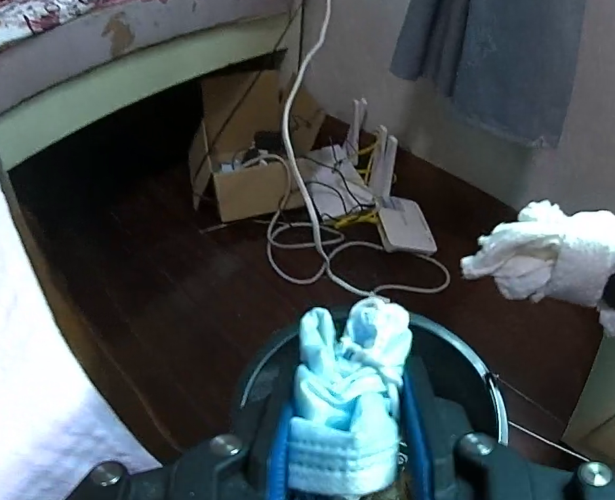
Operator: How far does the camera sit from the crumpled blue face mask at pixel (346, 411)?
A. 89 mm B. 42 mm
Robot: A
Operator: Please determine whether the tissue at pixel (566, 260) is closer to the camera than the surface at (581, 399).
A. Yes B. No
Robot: A
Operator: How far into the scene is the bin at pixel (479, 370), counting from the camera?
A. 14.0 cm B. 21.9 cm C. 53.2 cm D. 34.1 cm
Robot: D
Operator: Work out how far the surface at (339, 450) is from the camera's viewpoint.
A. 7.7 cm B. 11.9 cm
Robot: A
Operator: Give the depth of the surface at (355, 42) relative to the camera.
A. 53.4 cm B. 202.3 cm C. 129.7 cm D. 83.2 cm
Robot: D
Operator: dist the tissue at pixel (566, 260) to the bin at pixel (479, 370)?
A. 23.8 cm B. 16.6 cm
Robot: A
